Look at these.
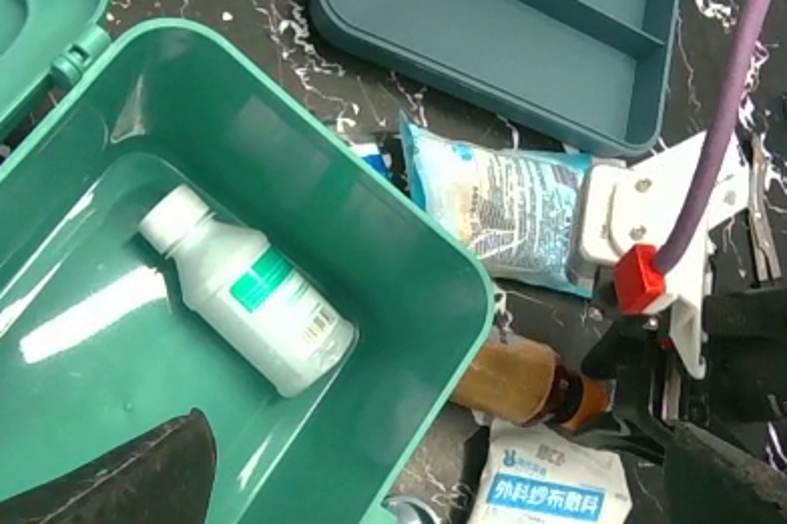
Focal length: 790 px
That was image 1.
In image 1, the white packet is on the right.
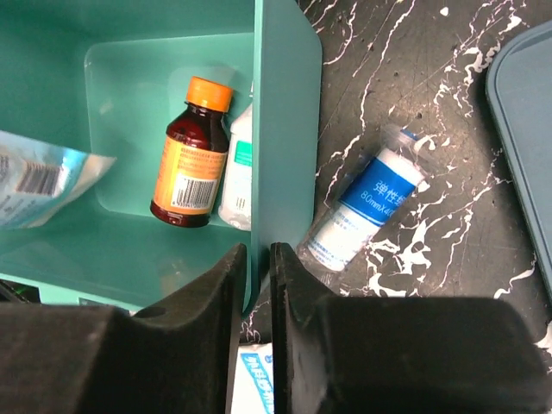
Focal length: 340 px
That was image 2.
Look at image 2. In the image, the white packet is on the left.
